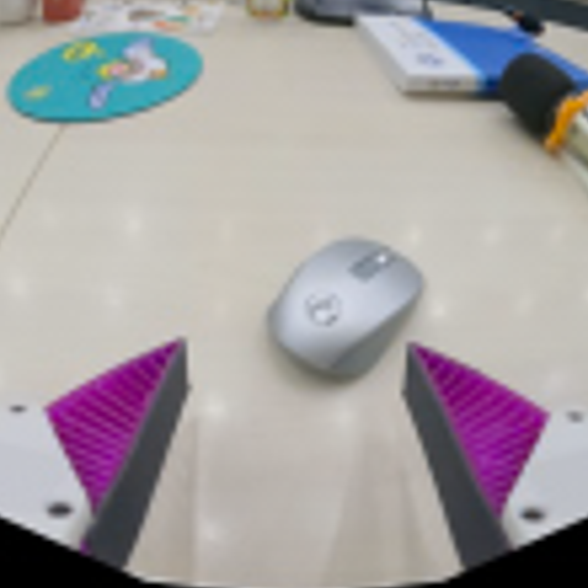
Check whether the distance from the camera to point column 473, row 232 exceeds 0.24 meters. Write 1 for yes and 0 for no. 1
Check whether the distance from the camera to point column 200, row 179 exceeds 0.15 meters. Write 1 for yes and 0 for no. 1
Check whether the distance from the camera to point column 542, row 29 exceeds 0.2 meters. Write 1 for yes and 0 for no. 1
